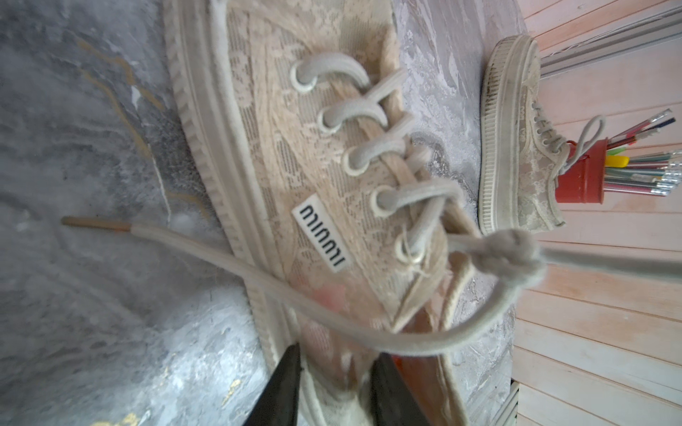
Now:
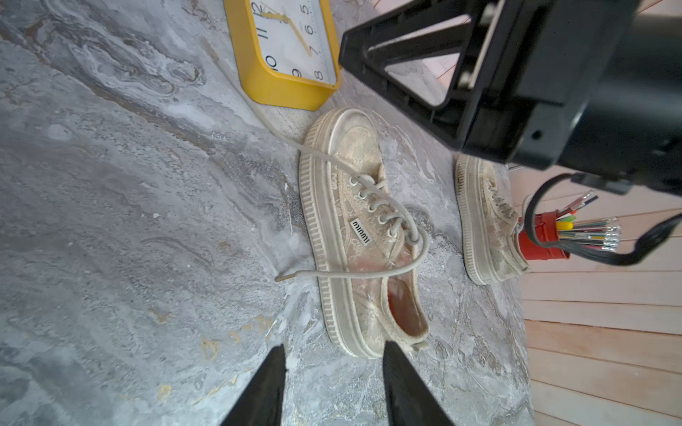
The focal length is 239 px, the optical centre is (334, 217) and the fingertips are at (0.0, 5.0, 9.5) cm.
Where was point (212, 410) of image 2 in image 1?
out of view
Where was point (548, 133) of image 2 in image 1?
out of view
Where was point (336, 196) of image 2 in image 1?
[252, 129]
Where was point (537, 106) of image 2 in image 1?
out of view
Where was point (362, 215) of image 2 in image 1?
[326, 185]
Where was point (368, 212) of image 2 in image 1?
[344, 175]
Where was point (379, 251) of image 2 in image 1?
[370, 294]
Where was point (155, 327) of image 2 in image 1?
out of view
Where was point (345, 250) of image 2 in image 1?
[284, 272]
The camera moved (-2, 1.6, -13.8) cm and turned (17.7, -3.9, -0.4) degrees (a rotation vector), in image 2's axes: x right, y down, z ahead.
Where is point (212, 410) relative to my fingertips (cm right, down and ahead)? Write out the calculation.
Same point in image 1: out of view, so can't triangulate
Depth ≈ 17.4 cm
Right of the camera ≈ -8.9 cm
Down from the camera ≈ 13.2 cm
From the fingertips = (right, down, depth) − fingertips = (-8.9, 13.2, 17.4) − (0.0, 5.0, 9.5) = (-8.9, 8.2, 7.9) cm
Is that point where the fingertips would close? no
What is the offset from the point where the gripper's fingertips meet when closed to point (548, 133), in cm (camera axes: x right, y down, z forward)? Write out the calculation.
Same point in image 1: out of view, so can't triangulate
Depth ≈ 8.5 cm
Right of the camera ≈ 7.6 cm
Down from the camera ≈ -2.8 cm
From the fingertips = (right, down, depth) − fingertips = (7.6, -2.8, 8.5) − (0.0, 5.0, 9.5) = (7.6, -7.8, -1.0) cm
Is that point where the fingertips would close? no
